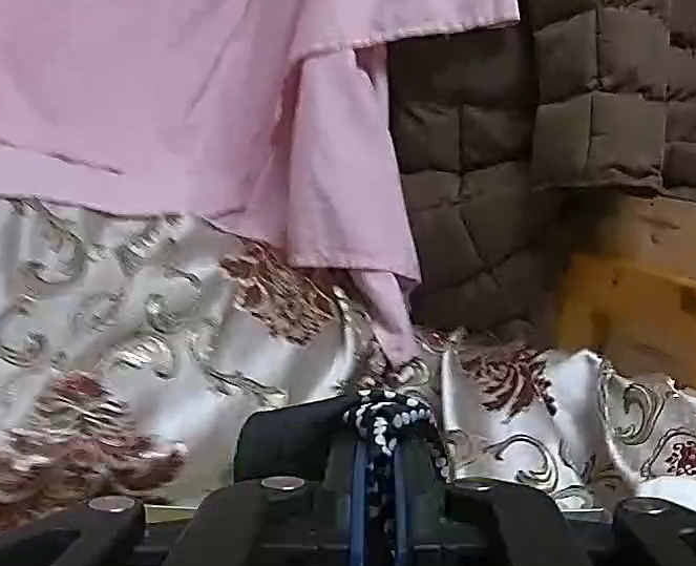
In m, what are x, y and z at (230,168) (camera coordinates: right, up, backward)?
(-0.151, 0.146, -0.995)

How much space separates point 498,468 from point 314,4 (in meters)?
0.544

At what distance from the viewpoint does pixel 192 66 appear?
3.372ft

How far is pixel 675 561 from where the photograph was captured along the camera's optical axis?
3.12 inches

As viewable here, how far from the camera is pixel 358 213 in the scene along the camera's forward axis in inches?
31.95

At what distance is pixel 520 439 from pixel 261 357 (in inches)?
8.91

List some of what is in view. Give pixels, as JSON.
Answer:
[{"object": "dotted dark sock", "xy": [386, 415]}]

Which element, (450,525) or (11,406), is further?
(11,406)

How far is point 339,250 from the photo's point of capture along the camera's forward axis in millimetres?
808

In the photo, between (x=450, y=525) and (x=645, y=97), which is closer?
(x=450, y=525)

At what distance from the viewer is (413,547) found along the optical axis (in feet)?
0.334

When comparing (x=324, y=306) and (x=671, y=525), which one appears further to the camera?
(x=324, y=306)

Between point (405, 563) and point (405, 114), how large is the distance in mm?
812

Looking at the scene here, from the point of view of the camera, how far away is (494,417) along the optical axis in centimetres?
66.0

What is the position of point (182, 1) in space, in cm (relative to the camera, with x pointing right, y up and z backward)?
(-23.0, 38.4, -101.5)

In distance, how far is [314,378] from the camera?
68.3 centimetres

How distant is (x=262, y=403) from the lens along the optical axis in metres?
0.627

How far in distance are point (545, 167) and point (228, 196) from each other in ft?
1.369
